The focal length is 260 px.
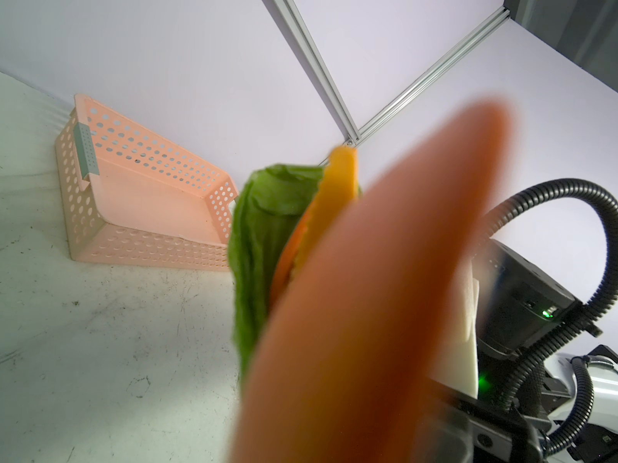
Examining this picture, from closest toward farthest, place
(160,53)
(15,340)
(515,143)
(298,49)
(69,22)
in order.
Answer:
(15,340) < (69,22) < (160,53) < (298,49) < (515,143)

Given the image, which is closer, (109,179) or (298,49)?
(109,179)

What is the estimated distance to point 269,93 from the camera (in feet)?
2.056

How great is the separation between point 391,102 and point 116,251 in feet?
2.680

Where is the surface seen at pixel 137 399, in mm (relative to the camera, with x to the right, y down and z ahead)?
(-182, 168, 288)

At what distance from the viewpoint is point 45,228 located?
1.022ft

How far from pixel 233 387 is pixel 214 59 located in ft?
1.798

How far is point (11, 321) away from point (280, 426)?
316 mm

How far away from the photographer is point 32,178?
0.332m

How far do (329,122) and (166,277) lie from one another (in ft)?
2.002

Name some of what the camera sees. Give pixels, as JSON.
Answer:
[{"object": "napkin", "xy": [260, 240]}]

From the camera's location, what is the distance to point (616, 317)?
0.565 m

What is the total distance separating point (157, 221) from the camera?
0.456 meters

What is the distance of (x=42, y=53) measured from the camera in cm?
40.7

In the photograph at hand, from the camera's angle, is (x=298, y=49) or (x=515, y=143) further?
(x=515, y=143)

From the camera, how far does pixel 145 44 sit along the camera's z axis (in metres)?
0.451

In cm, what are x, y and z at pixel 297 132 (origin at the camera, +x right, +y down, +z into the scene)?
(-3.2, -27.2, 76.4)

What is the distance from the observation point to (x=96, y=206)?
0.930ft
